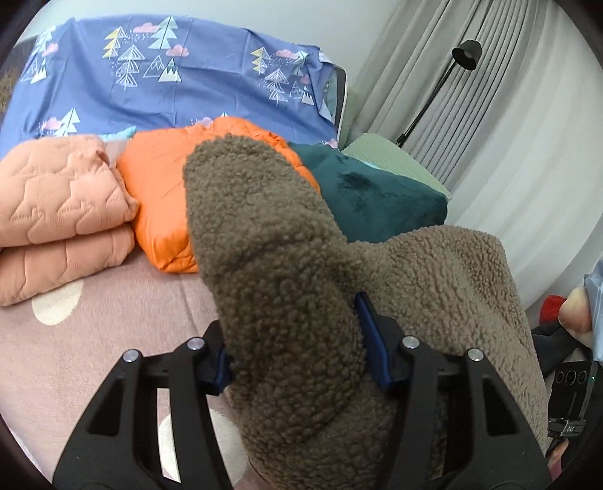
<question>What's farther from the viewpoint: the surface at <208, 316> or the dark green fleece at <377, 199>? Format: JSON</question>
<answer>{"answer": "dark green fleece at <377, 199>"}</answer>
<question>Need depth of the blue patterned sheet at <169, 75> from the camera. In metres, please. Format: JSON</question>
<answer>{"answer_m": 0.547}</answer>
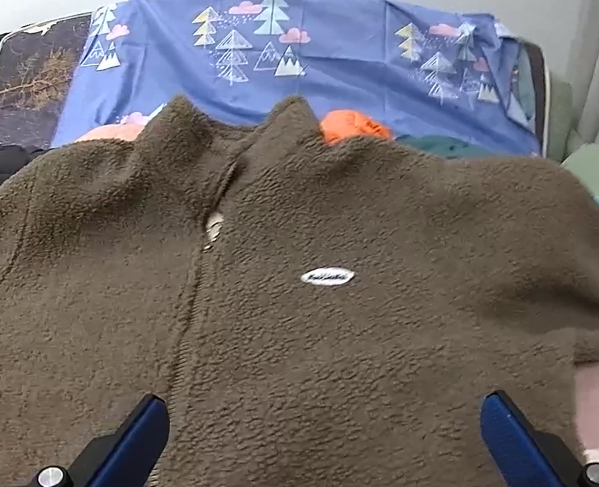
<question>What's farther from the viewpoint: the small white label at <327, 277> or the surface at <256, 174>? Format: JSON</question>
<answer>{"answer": "surface at <256, 174>"}</answer>
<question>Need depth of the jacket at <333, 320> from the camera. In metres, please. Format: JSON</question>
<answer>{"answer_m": 0.280}</answer>
